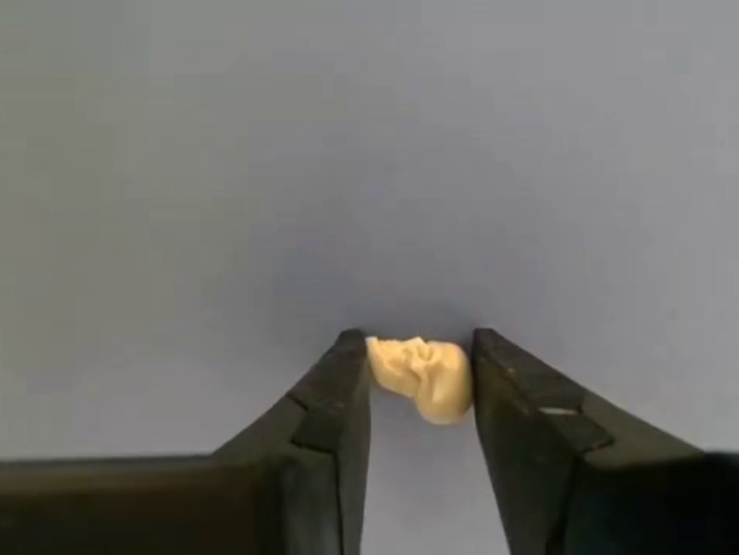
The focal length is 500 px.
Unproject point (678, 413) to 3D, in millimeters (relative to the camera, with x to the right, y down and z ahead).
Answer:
(71, 32, 115)

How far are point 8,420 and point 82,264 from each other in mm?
41

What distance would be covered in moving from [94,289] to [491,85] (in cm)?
8.9

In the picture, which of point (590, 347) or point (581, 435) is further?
point (590, 347)

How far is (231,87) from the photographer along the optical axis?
94mm

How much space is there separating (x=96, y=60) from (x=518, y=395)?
9.5 centimetres

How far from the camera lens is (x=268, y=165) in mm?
98

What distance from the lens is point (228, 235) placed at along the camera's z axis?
0.101 meters

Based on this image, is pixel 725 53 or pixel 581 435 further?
pixel 725 53

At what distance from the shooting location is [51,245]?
0.100 metres

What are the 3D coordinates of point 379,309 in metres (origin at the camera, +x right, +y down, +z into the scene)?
(0.002, 0.007, 0.106)

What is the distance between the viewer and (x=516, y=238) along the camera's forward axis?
4.06 inches

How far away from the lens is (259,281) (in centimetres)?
10.3

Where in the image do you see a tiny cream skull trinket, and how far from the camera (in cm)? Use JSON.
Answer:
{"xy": [424, 375], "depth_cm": 10.2}

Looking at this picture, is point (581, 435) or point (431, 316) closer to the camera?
point (581, 435)

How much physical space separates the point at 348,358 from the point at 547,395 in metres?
0.033

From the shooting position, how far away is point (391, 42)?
0.093 metres

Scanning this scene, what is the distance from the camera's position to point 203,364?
107 millimetres
